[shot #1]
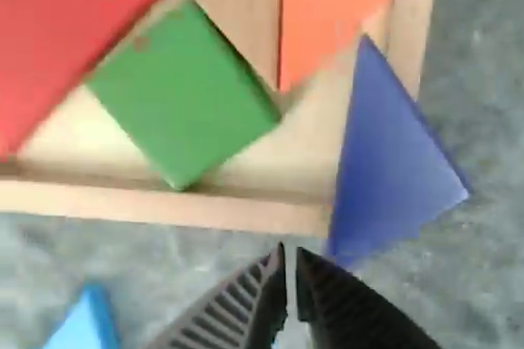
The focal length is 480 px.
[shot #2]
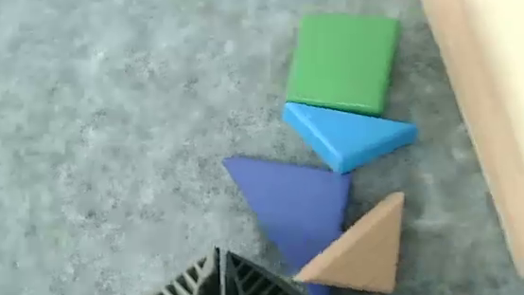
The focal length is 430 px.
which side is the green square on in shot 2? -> Right
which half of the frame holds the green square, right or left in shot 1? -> Left
